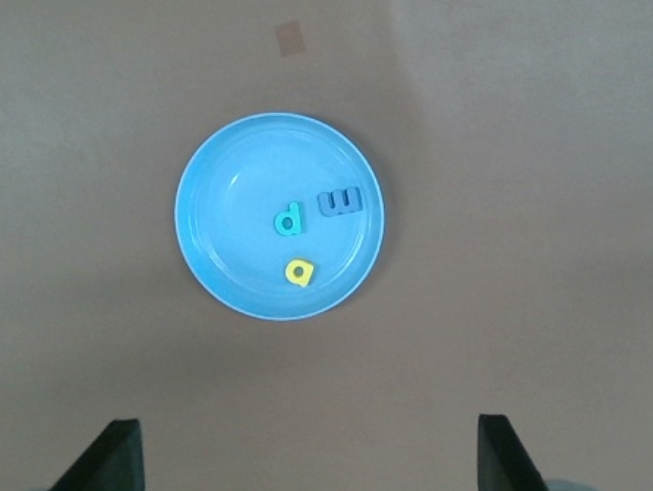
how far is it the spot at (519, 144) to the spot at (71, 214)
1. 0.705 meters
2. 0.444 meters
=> 2
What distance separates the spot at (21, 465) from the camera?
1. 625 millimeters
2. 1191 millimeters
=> 1
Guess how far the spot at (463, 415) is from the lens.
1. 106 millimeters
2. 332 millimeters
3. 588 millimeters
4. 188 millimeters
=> 3
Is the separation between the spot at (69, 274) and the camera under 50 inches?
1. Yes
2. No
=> 1
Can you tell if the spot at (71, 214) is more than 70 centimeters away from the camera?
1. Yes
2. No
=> 2
